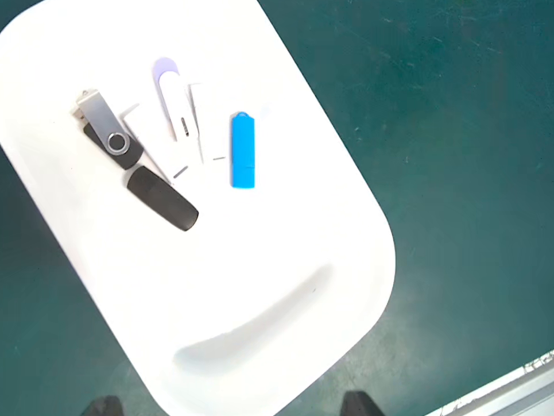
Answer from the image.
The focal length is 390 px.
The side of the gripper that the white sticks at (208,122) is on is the left.
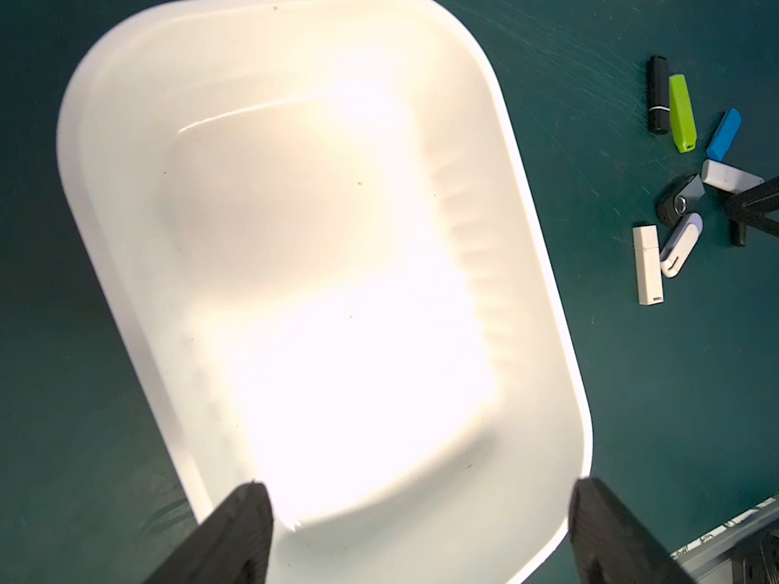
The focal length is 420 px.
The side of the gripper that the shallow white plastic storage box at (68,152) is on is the left.
